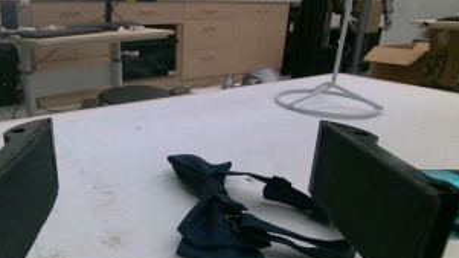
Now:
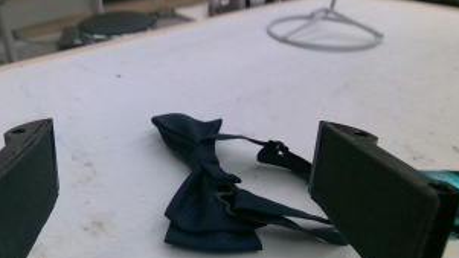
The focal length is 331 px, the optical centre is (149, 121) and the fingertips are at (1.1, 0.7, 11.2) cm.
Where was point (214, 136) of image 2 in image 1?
[224, 172]
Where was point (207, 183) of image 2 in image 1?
[216, 207]
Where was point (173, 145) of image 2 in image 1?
[185, 180]
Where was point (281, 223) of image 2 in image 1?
[284, 242]
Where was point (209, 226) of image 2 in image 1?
[218, 242]
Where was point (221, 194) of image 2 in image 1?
[229, 216]
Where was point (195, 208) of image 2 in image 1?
[205, 229]
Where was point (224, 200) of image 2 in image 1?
[232, 221]
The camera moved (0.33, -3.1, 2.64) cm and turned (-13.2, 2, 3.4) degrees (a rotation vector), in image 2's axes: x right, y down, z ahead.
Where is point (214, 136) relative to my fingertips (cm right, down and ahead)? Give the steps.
Match in image 1: (224, 172)
Lens distortion: small
Without the rotation = (224, 172) rotated by (13.2, -2, -3.4) degrees = (212, 91)
Parallax in y = 91 - 136 = -45 px
Pixels from centre = 91 - 121 = -30 px
Depth = (focal length * move down - pixels from centre * move ahead) / parallax = (331 * (-3.1) - (-30) * 2.64) / (-45) = (-1026.1 - (-79.2)) / (-45) = -946.9 / (-45) = 21.0 cm
Right of the camera = (x - centre x) * depth / focal length = (214 - 149) * 21.0 / 331 = 4.1 cm
Down from the camera = (y - centre y) * depth / focal length = (136 - 121) * 21.0 / 331 = 1.0 cm
From the fingertips = (right, down, depth) - fingertips = (4.1, 1.0, 21.0) - (1.1, 0.7, 11.2) = (3.0, 0.3, 9.8) cm
If I closed now, would that point be between the fingertips? no
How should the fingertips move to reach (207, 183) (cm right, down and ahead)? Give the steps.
Match in image 1: (216, 207)
Lens distortion: small
Without the rotation = (216, 207) rotated by (13.2, -2, -3.4) degrees = (205, 125)
Parallax in y = 125 - 183 = -58 px
Pixels from centre = 125 - 121 = 4 px
Depth = (focal length * move down - pixels from centre * move ahead) / parallax = (331 * (-3.1) - 4 * 2.64) / (-58) = (-1026.1 - 10.56) / (-58) = -1036.66 / (-58) = 17.9 cm
Right of the camera = (x - centre x) * depth / focal length = (207 - 149) * 17.9 / 331 = 3.1 cm
Down from the camera = (y - centre y) * depth / focal length = (183 - 121) * 17.9 / 331 = 3.4 cm
From the fingertips = (right, down, depth) - fingertips = (3.1, 3.4, 17.9) - (1.1, 0.7, 11.2) = (2.0, 2.7, 6.7) cm
If I closed now, would that point be between the fingertips? no
